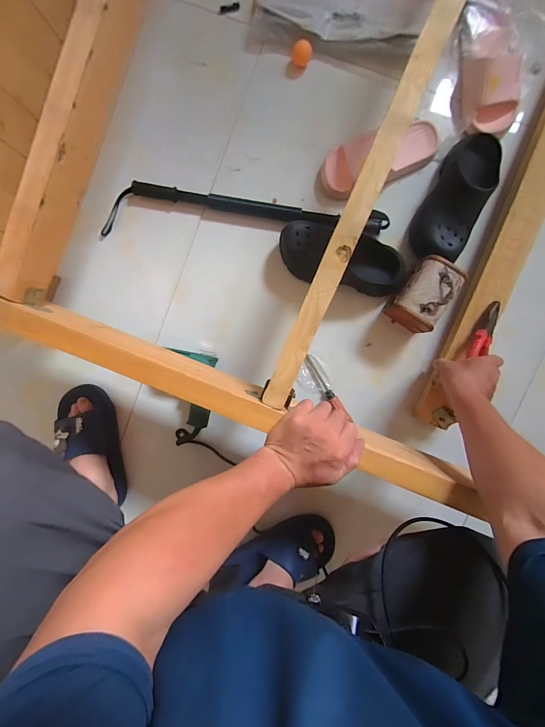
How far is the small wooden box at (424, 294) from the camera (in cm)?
63.7
